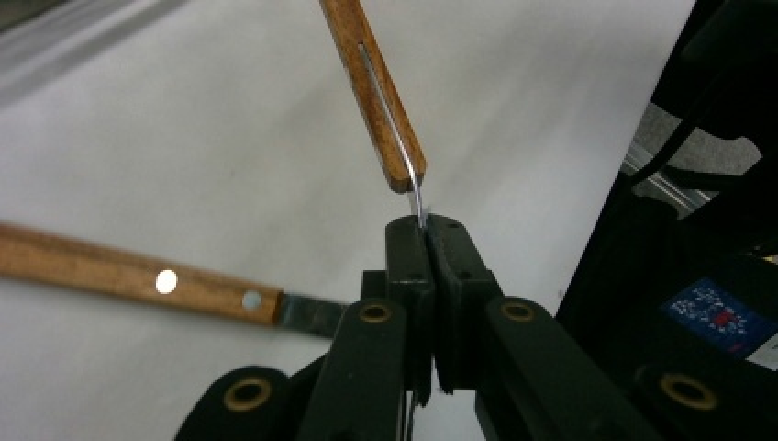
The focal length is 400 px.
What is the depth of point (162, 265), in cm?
13.0
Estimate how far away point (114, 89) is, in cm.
15.8
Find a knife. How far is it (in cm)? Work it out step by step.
Position in the image: (44, 258)
Edges: (165, 304), (173, 262)
Apparent size = sqrt((173 - 165)^2 + (304 - 262)^2) = 43 px
Physical size ≈ 1.3 cm
Depth = focal length * physical size / apparent size = 400 * 1.3 / 43 = 12.1 cm
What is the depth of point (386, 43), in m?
0.206
